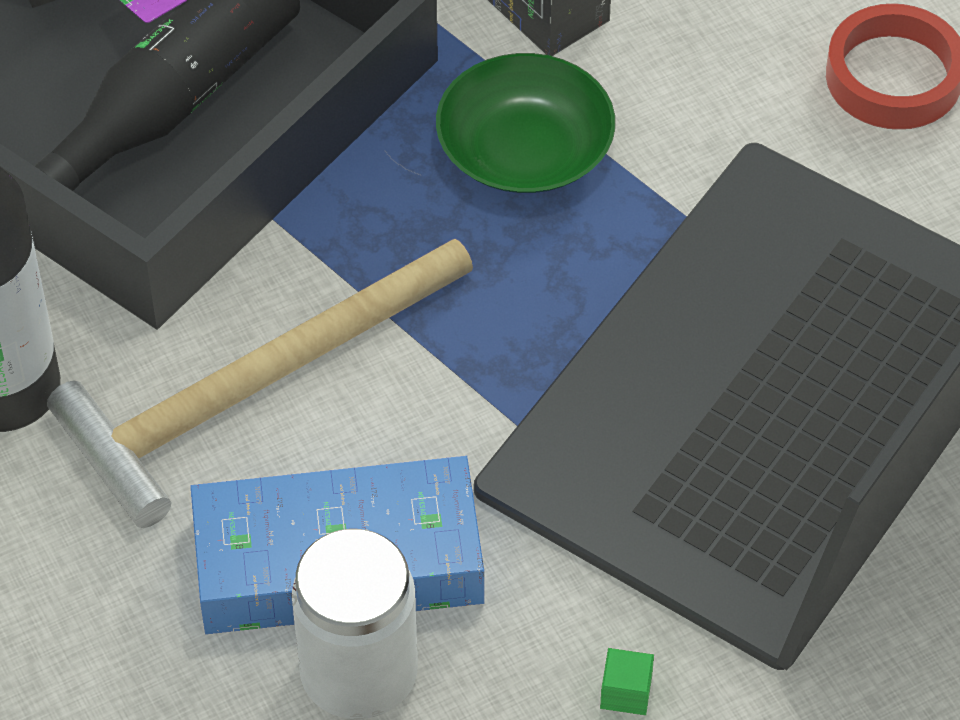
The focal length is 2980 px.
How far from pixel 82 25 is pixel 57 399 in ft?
1.116

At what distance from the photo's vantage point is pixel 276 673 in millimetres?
1833

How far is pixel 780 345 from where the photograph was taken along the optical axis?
6.427 ft

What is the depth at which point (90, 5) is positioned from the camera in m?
2.144

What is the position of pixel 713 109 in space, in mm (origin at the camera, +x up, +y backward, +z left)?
(176, -2092, -164)

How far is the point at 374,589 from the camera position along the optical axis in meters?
1.734

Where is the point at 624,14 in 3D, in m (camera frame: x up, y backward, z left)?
(0.249, -2.144, -0.104)

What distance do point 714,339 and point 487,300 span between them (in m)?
0.155

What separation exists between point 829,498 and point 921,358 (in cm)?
12.9

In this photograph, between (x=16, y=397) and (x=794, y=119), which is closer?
(x=16, y=397)

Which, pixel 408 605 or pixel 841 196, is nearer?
pixel 408 605

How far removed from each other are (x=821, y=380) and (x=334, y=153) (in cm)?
37.8

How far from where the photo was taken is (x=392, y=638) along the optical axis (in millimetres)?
1745

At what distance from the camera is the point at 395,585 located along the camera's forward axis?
1736 mm

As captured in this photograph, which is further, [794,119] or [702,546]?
[794,119]

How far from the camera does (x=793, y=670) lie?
6.015 feet

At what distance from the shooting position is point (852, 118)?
2087 millimetres

